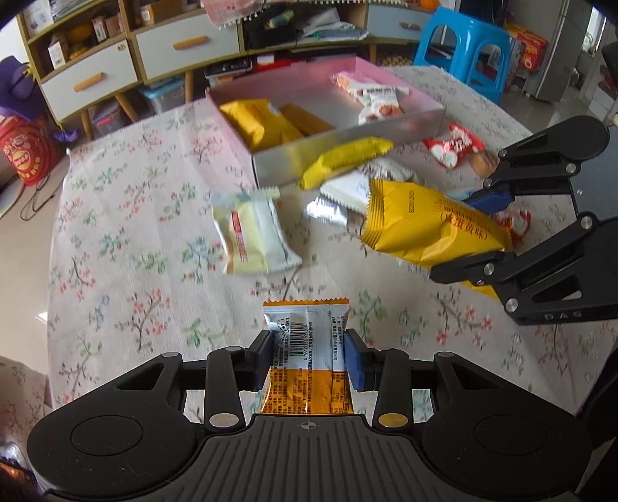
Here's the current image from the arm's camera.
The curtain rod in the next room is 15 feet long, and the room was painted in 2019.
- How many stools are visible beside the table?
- One
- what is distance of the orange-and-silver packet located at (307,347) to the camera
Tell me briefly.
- In this image, the depth of the orange-and-silver packet located at (307,347) is roughly 5.4 inches.
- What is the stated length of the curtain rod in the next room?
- The curtain rod is stated to be 15 feet long.
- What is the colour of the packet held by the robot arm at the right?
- Yellow
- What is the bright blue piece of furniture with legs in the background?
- A stool
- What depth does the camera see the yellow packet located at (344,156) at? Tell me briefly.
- The camera sees the yellow packet located at (344,156) at a depth of 8.1 inches.
